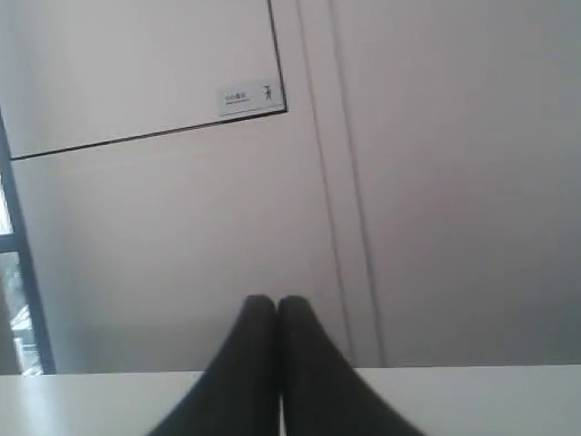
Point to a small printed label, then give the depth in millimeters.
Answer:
(250, 99), 1084 millimeters

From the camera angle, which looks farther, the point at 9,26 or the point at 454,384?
the point at 9,26

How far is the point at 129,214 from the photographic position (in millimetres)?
1210

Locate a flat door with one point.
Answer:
(131, 44)

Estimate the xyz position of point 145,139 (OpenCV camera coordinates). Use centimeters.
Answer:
(-30.5, -16.4, 115.8)

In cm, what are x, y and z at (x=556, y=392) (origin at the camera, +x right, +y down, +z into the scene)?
(31.4, 20.5, 69.0)

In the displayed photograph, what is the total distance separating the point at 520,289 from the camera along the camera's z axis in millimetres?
1045

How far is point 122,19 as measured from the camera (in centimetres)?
111.1

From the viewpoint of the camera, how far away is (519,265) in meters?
1.04

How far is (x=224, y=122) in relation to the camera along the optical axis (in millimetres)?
1109

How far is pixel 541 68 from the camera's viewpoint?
95.0 centimetres

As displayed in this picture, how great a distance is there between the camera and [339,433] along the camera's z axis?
2.82 inches

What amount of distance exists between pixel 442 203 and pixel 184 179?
20.40 inches

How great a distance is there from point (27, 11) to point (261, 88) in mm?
534

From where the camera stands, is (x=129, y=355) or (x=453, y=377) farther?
(x=129, y=355)

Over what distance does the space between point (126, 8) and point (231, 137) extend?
338mm

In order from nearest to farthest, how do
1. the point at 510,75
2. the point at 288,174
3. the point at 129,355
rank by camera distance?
the point at 510,75, the point at 288,174, the point at 129,355

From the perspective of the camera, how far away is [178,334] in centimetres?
125.5

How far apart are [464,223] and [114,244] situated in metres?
0.74
